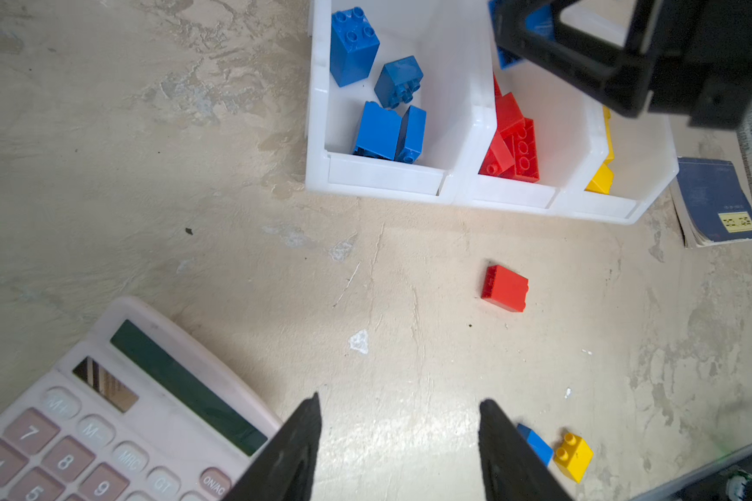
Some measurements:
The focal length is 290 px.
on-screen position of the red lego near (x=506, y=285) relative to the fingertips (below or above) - above
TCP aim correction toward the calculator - left 5.6 inches, then down 2.6 inches
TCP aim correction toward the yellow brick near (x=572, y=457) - right 6.4 inches, then down 7.6 inches
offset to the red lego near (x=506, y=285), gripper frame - right 4.0 inches, then down 2.5 inches, then forward 6.7 inches
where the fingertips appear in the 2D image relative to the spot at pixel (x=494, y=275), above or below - below
